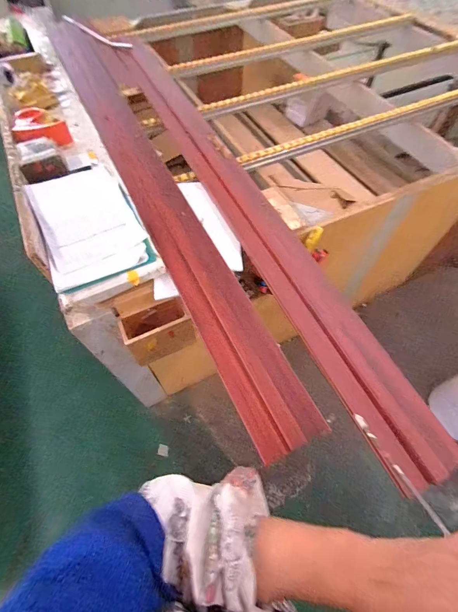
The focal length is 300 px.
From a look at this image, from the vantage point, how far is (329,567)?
0.793ft

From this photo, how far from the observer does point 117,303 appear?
712 mm

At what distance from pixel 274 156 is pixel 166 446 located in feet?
4.09

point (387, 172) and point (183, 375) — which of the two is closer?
point (183, 375)

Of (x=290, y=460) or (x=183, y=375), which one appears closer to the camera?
(x=290, y=460)

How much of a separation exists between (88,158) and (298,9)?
213.8 cm

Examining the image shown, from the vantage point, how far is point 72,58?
129.1cm

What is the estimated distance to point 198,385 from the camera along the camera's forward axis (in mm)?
1411

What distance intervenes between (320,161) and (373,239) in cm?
105.1

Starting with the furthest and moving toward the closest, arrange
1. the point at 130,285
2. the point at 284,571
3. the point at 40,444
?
the point at 40,444 > the point at 130,285 > the point at 284,571

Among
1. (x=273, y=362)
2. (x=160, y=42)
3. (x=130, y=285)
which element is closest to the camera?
(x=273, y=362)

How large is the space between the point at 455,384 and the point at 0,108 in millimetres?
2010

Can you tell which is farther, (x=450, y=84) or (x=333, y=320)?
(x=450, y=84)

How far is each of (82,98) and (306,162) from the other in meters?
1.27

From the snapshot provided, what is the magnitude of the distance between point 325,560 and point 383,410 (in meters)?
0.35

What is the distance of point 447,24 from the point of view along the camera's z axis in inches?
65.12

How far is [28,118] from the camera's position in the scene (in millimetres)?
913

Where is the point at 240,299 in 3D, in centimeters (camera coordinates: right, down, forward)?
(2.4, -1.5, 64.0)

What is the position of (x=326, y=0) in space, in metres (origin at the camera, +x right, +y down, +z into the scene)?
(0.662, -2.070, 2.020)

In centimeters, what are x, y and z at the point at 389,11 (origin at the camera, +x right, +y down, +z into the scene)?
(102.0, -186.4, 188.8)

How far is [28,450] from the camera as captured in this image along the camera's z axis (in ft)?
4.46

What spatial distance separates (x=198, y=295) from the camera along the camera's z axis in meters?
0.67

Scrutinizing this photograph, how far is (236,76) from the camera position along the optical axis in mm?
2073
